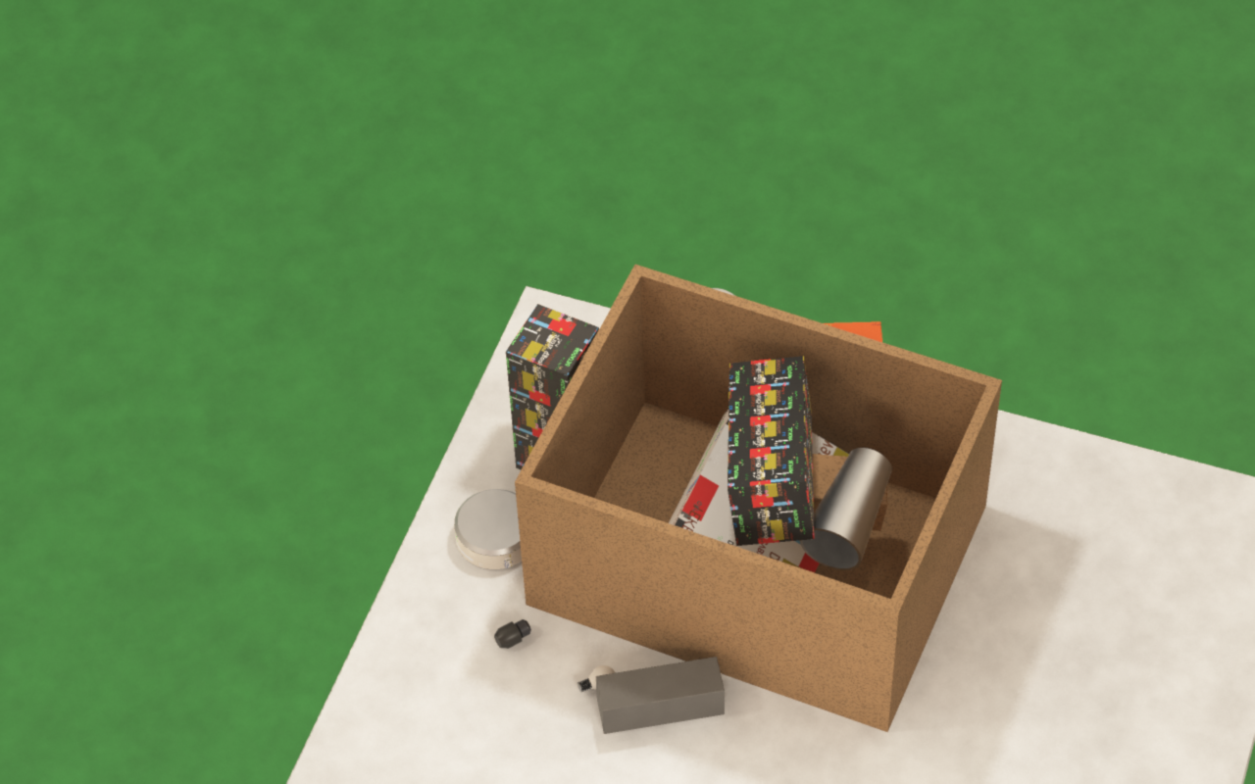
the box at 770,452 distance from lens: 2.91 metres.
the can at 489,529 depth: 3.10 metres.
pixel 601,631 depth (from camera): 3.06 metres.
